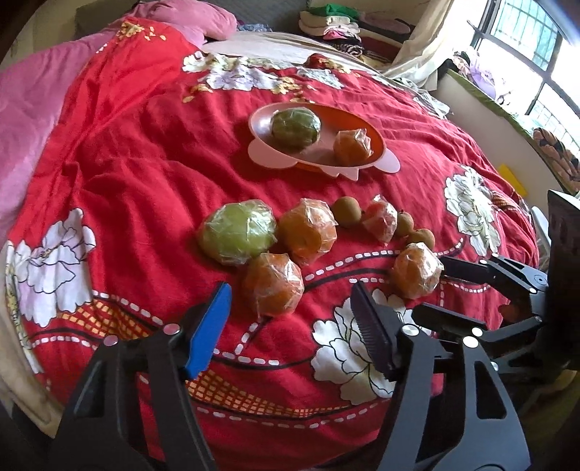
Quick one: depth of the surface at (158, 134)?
Approximately 0.202 m.
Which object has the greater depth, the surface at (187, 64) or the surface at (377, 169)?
The surface at (187, 64), it's more distant.
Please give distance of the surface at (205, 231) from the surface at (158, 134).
Best guess: 0.163 m.
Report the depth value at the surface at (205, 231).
0.127 m or so.
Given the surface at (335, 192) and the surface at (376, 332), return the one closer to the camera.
That's the surface at (376, 332).
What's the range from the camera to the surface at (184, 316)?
It's about 0.083 m away.
